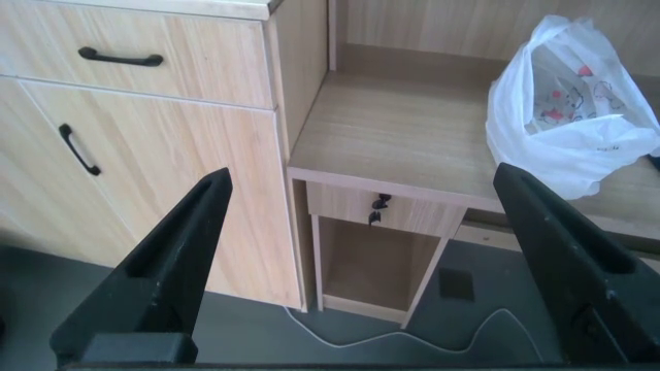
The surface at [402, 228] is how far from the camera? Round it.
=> Around 59cm
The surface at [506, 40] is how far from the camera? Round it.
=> Around 70cm
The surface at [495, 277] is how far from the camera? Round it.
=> Around 104cm
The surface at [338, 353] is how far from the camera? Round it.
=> Around 91cm
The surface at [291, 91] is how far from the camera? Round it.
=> Around 49cm
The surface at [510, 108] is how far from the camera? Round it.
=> Around 49cm
